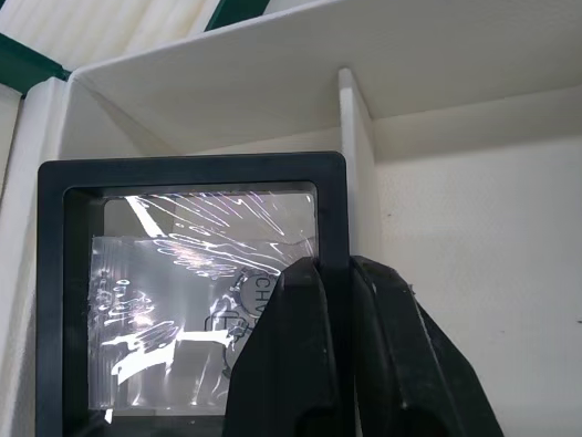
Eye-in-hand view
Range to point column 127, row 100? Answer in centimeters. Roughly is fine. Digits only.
13
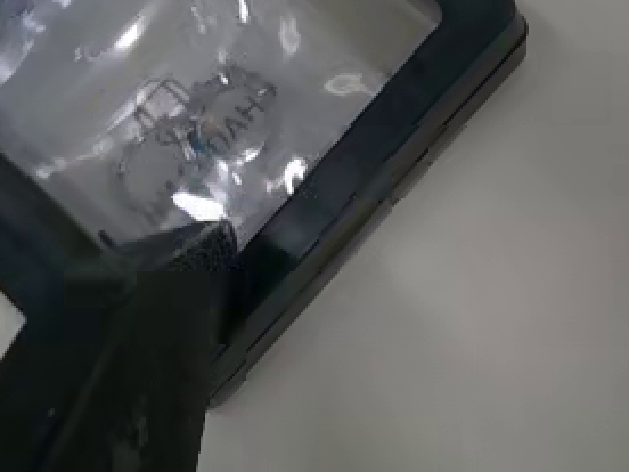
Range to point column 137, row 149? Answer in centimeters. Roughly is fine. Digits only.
13
